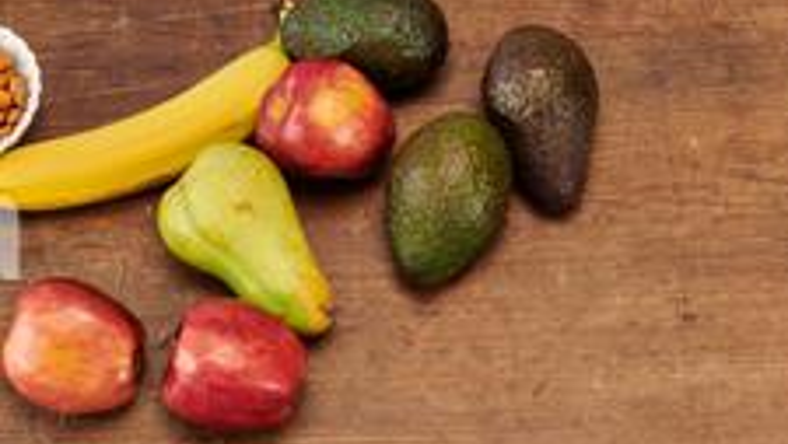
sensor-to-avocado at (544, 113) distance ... 1.7 m
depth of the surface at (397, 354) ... 1.6 m
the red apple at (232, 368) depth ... 1.6 m
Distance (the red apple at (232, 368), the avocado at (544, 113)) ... 0.2 m
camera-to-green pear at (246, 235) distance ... 1.6 m
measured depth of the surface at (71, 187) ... 1.7 m
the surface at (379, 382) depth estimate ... 1.6 m
